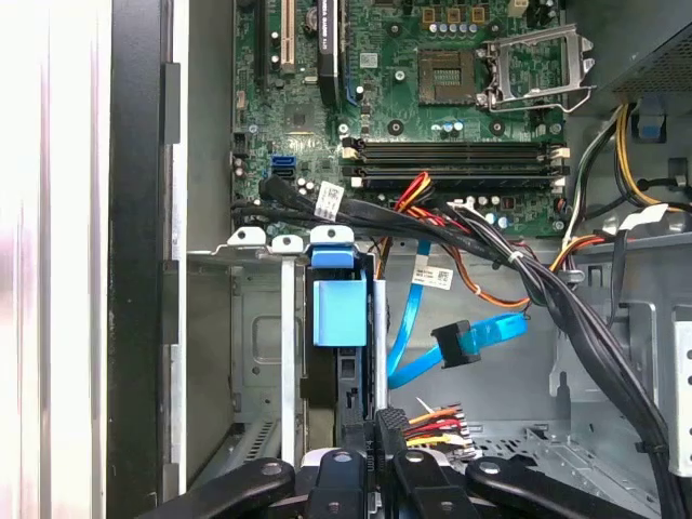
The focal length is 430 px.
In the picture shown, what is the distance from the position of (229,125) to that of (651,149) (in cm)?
32.0

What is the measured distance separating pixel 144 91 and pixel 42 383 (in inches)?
11.15

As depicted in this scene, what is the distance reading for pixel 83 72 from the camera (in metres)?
0.338

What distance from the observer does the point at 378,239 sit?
264mm

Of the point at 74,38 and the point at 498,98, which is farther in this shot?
the point at 74,38

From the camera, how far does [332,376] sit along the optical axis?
0.176 metres

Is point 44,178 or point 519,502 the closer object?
point 519,502

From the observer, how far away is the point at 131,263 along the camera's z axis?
156 millimetres

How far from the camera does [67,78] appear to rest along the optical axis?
33.8cm

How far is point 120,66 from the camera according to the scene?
0.520 ft

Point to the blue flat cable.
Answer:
(465,341)

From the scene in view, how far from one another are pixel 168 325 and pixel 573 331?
0.192 m

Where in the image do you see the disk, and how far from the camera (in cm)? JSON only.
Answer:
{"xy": [337, 314], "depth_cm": 17.2}

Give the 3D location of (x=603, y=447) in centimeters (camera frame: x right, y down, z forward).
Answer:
(16.9, 11.9, 27.6)

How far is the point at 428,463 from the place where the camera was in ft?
0.357

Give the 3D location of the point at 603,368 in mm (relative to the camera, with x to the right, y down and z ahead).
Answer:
(124, 49, 202)

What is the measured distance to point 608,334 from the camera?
0.224m

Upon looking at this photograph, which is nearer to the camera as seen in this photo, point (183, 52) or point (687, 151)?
point (183, 52)

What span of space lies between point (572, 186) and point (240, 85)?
260 millimetres
